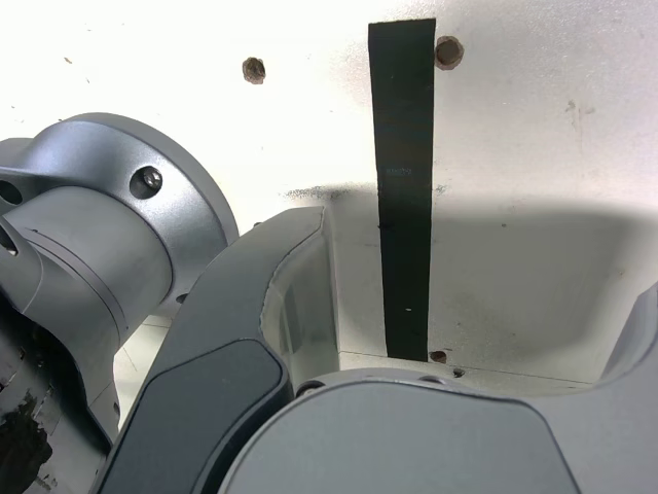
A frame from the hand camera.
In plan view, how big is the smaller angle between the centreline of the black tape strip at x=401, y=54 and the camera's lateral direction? 83 deg
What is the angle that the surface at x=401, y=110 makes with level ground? 1 deg
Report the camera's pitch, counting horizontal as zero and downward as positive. 52 deg
